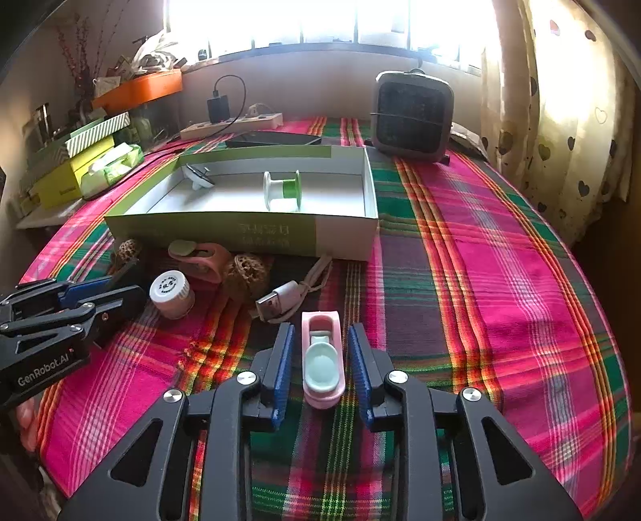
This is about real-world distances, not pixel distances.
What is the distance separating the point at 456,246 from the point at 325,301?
121mm

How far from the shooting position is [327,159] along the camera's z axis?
25.6 centimetres

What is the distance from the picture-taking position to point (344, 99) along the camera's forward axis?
1.719ft

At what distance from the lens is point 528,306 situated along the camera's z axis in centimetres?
13.3

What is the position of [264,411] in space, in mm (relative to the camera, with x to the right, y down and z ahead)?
(-17, 44, 67)

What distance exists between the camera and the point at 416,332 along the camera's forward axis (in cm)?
12.9

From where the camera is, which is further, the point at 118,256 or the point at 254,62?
the point at 254,62

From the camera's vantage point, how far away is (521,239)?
19.2 cm

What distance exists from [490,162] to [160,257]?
0.567 metres

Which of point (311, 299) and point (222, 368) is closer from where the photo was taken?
point (222, 368)

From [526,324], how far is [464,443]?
5.02 inches

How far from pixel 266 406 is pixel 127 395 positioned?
100mm

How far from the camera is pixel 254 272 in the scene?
5.32 inches

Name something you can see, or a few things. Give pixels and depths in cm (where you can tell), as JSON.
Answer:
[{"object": "power strip", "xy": [260, 123], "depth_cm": 45.3}, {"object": "white USB cable", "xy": [289, 297]}, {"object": "pink clip", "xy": [323, 361], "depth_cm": 9.7}, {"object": "grey fan heater", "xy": [413, 116], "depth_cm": 27.2}, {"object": "plaid-covered worktop", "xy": [481, 281], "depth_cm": 15.4}]

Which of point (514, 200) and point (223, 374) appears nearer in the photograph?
point (223, 374)

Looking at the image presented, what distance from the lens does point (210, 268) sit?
0.146m

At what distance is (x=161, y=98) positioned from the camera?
45.1 cm

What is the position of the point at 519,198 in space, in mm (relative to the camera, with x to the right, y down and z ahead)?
(298, -104, 264)
